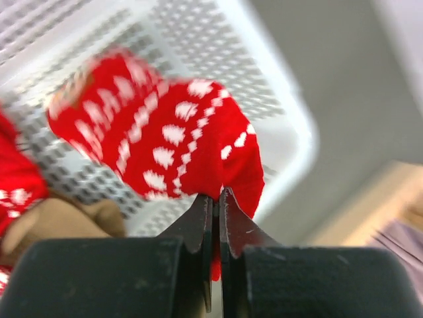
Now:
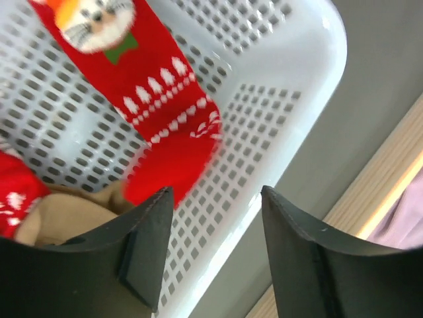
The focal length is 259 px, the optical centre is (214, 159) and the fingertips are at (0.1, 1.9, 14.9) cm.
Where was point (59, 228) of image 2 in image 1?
[46, 228]
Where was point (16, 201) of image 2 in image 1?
[20, 196]
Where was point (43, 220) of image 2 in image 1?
[37, 219]
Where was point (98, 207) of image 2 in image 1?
[86, 218]
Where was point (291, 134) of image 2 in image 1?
[272, 194]
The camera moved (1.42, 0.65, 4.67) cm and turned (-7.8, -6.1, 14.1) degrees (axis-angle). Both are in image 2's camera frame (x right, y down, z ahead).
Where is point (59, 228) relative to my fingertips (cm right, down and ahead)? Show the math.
Match in image 1: (46, 228)
Lens distortion: small
With the camera's turn undone = (46, 228) rotated by (7.8, 6.1, -14.1) degrees = (103, 221)
Parallax in x = 103 - 59 = 44 px
Pixels from centre = 103 - 214 = -111 px
Depth = (focal length * move right - pixels from centre * move ahead) / parallax = (259 * 1.42 - (-111) * 4.67) / 44 = (367.78 - (-518.37)) / 44 = 886.15 / 44 = 20.1 cm
Right of the camera ≈ -12.2 cm
Down from the camera ≈ 5.4 cm
From the fingertips = (right, down, depth) - fingertips = (-12.2, 5.4, 20.1) - (0.1, 1.9, 14.9) = (-12.3, 3.5, 5.2) cm
Between the fingers? no
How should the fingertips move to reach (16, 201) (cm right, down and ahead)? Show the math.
Match in image 1: (20, 196)
Lens distortion: small
With the camera's turn undone = (20, 196) rotated by (7.8, 6.1, -14.1) degrees = (72, 198)
Parallax in x = 72 - 16 = 56 px
Pixels from centre = 72 - 214 = -142 px
Depth = (focal length * move right - pixels from centre * move ahead) / parallax = (259 * 1.42 - (-142) * 4.67) / 56 = (367.78 - (-663.14)) / 56 = 1030.92 / 56 = 18.4 cm
Right of the camera ≈ -14.3 cm
Down from the camera ≈ 3.0 cm
From the fingertips = (right, down, depth) - fingertips = (-14.3, 3.0, 18.4) - (0.1, 1.9, 14.9) = (-14.4, 1.1, 3.5) cm
Between the fingers? no
